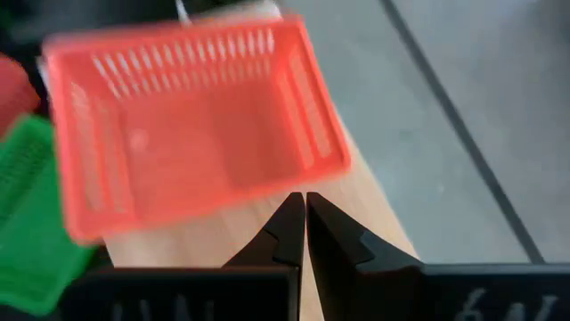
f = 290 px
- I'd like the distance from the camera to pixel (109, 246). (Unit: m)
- 0.185 m
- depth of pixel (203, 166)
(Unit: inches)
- 8.5 in
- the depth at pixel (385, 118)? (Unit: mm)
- 1210 mm
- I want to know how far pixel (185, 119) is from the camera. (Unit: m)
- 0.221 m
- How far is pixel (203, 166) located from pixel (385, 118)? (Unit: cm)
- 111.6 cm
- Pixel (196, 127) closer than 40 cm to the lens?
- Yes
